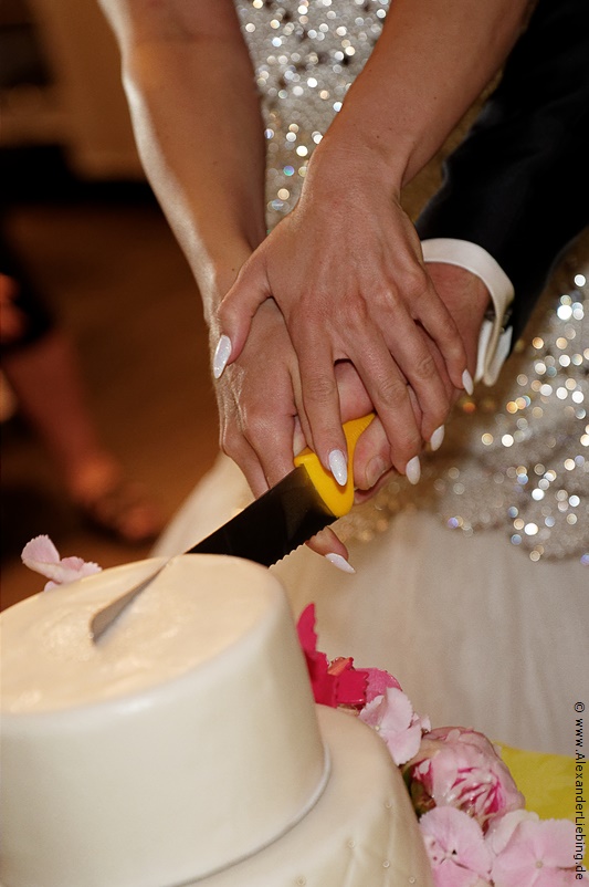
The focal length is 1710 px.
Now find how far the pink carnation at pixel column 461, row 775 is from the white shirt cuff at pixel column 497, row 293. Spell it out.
three hundred seventy-four millimetres

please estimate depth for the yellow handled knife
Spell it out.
eight hundred seventy-four millimetres

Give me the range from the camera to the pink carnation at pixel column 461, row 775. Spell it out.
seven hundred seventy-nine millimetres

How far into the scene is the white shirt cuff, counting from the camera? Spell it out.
one thousand fifty-eight millimetres

